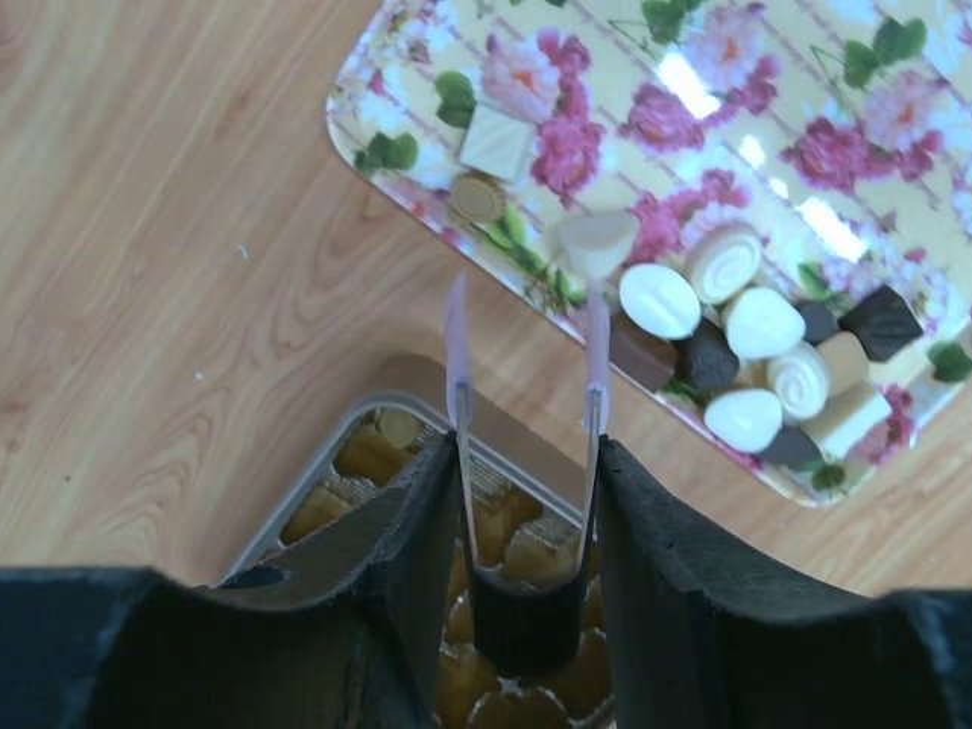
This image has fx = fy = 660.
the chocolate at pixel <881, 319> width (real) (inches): 1.1
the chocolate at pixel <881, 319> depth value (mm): 290
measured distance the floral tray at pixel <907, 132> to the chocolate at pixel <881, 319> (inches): 3.1
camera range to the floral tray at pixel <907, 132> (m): 0.277
